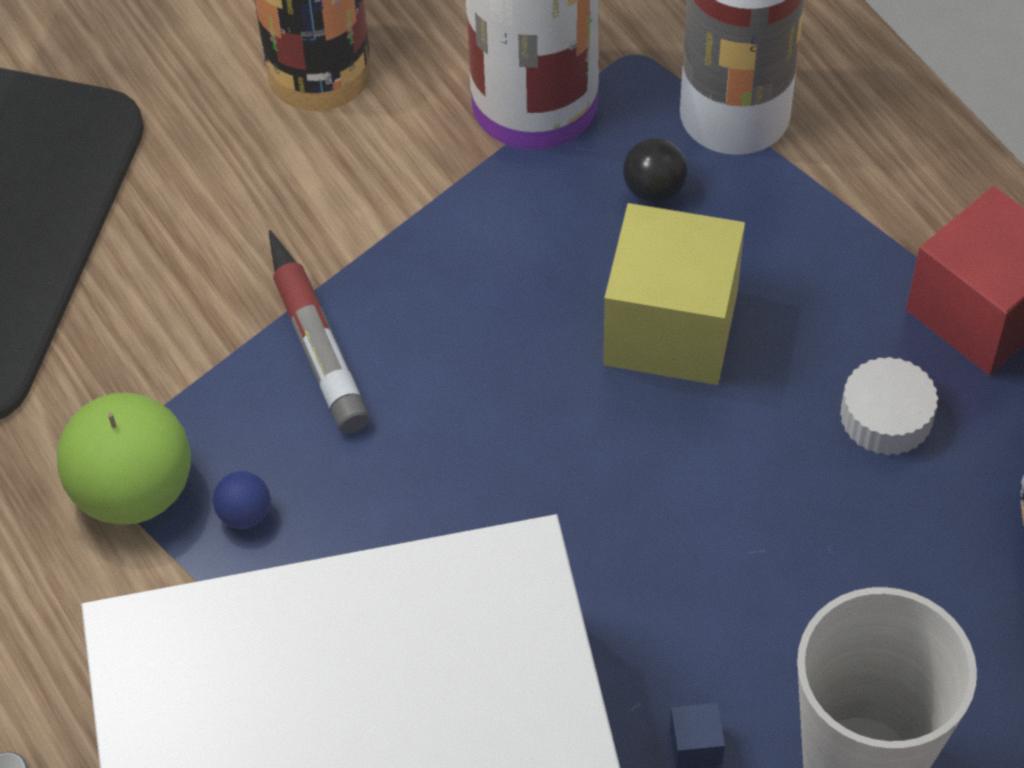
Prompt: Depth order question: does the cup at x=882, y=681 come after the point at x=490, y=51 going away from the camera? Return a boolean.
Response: False

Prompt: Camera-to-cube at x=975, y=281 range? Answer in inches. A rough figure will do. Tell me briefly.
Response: It's about 45 inches away.

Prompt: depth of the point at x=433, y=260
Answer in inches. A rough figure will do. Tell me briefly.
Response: That's 48 inches.

